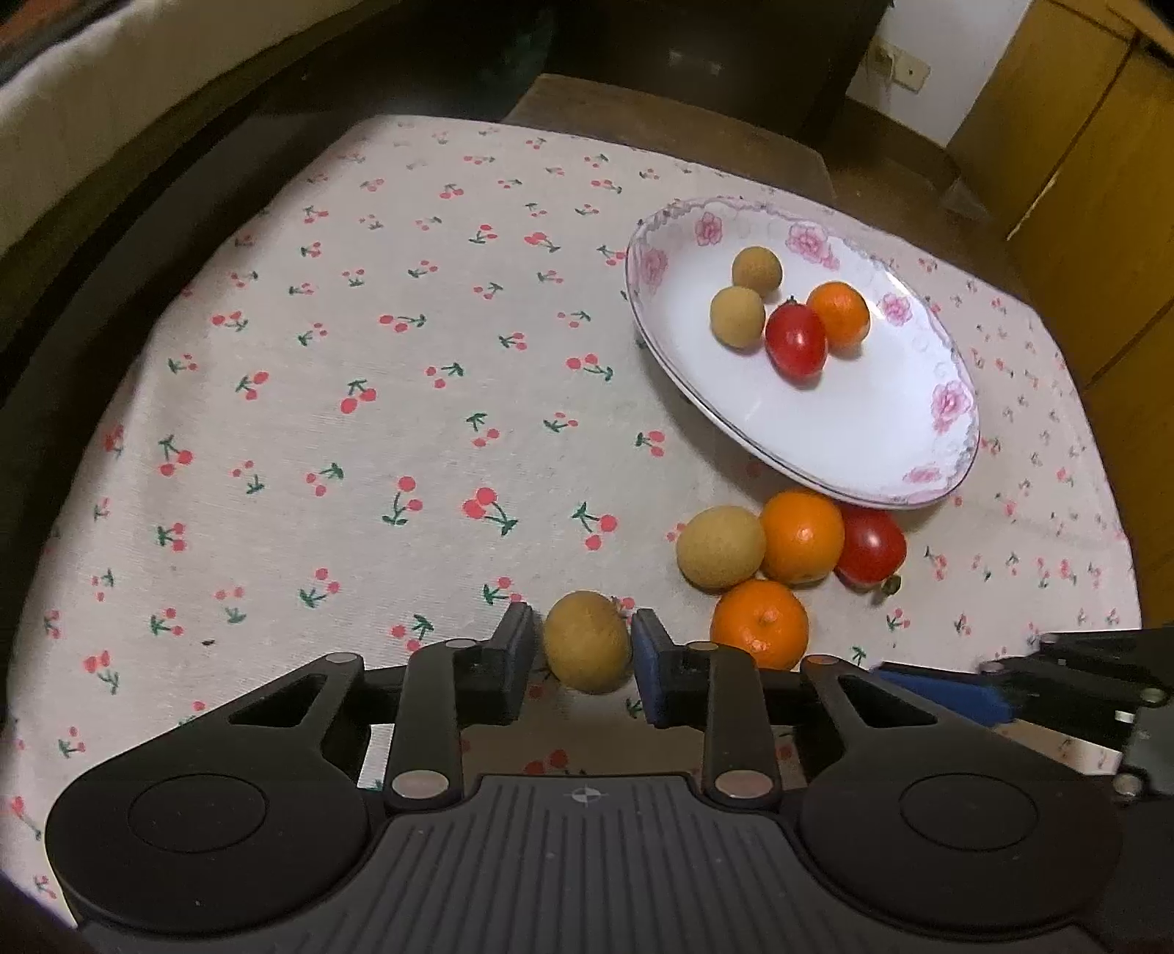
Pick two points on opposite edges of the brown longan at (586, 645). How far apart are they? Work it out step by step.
Physical span ~ 3.0 cm
Edges: (584, 591), (589, 694)
Span in the image = sqrt((589 - 584)**2 + (694 - 591)**2) = 103 px
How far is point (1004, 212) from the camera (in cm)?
83.3
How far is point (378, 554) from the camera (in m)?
0.176
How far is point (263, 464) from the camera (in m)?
0.179
